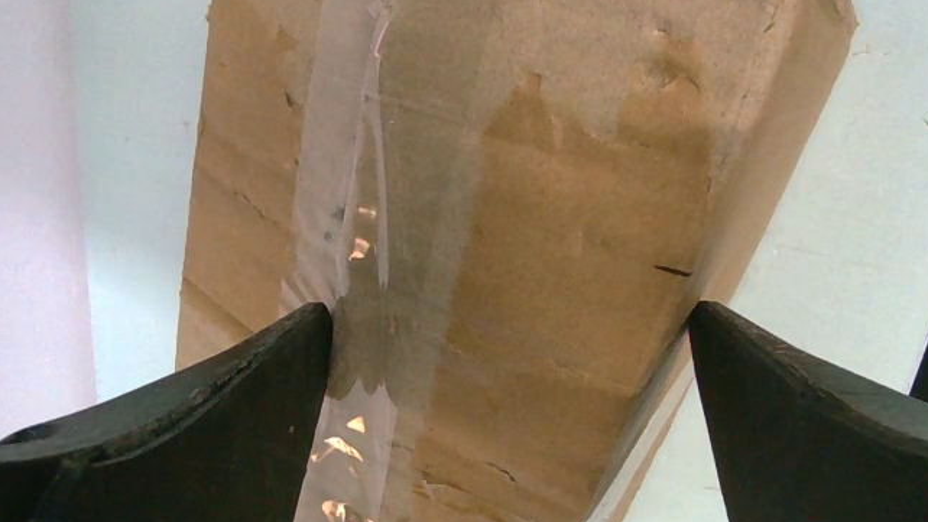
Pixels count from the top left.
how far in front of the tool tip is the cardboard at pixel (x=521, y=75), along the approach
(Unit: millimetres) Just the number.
11
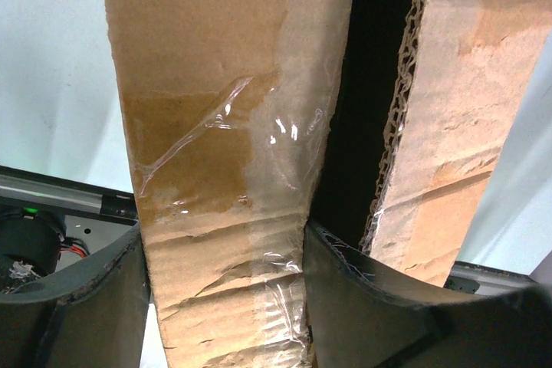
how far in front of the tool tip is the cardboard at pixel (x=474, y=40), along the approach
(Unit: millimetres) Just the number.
18
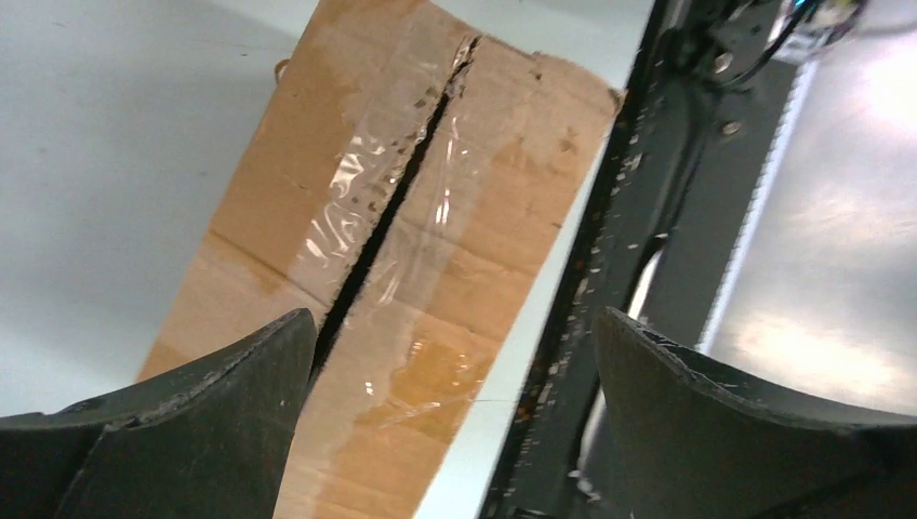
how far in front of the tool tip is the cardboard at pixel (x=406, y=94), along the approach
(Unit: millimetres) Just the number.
85
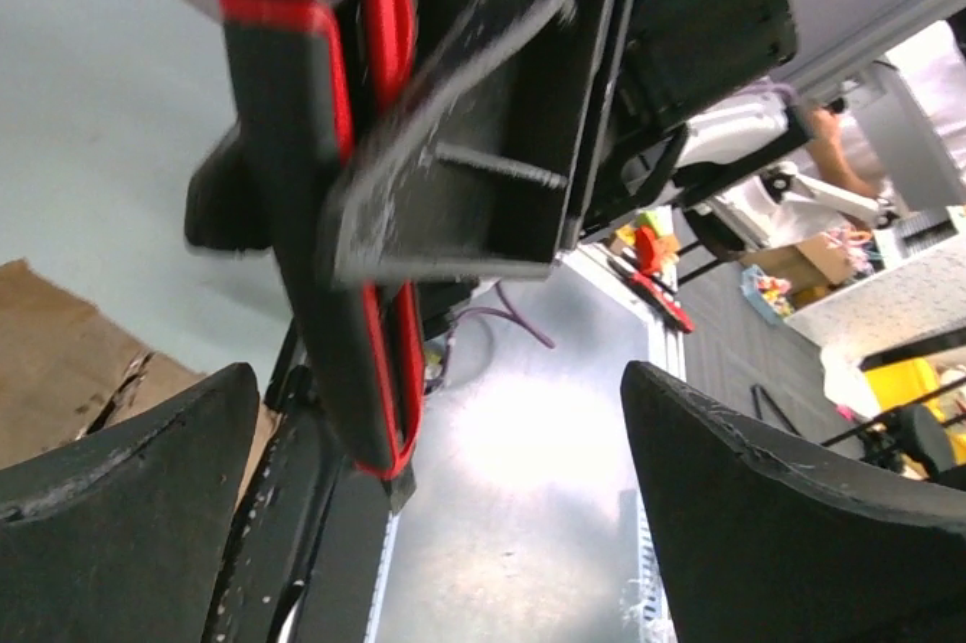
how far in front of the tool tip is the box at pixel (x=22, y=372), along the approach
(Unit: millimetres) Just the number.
41
